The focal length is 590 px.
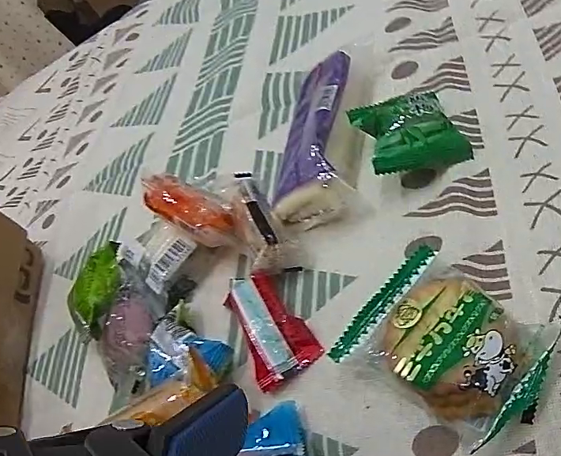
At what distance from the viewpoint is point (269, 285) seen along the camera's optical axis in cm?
28.3

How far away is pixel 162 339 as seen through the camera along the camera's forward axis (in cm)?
28.3

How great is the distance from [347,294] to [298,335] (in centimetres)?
3.0

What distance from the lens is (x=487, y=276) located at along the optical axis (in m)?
0.236

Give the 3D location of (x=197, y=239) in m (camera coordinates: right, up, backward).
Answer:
(-0.044, -0.006, -0.312)

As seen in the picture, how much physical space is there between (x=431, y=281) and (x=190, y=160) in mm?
238

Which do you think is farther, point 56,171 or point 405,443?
point 56,171

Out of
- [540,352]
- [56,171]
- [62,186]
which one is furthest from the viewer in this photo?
[56,171]

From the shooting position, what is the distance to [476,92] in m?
0.308

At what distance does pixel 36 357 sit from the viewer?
381 mm

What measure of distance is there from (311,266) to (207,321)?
0.211 ft

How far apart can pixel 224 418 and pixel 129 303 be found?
20.3cm

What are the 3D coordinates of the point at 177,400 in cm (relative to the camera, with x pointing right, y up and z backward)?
(-4.6, -7.2, -24.1)

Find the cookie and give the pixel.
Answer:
(450,347)

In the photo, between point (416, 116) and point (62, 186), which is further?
point (62, 186)

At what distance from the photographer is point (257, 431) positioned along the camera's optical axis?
9.23 inches

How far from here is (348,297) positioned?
0.880ft

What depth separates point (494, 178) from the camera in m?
0.265
